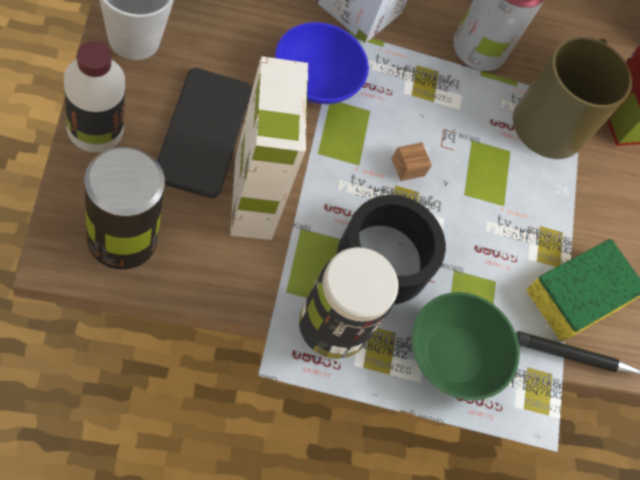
how far away is the phone at (203, 132) from the camera in this shot
[cm] Format: JSON

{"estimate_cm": 93.6}

Which one is less deep in the scene, the spot at (41, 461) or the bottle at (94, 98)? Format: JSON

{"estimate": "bottle at (94, 98)"}

Give me the range from the camera to the bowl at (326, 60). [cm] Format: JSON

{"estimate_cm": 101.2}

Estimate depth: the spot at (263, 119). [cm] Format: JSON

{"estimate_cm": 76.0}

depth of the sponge at (585, 289)
[cm] Format: JSON

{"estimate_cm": 91.7}

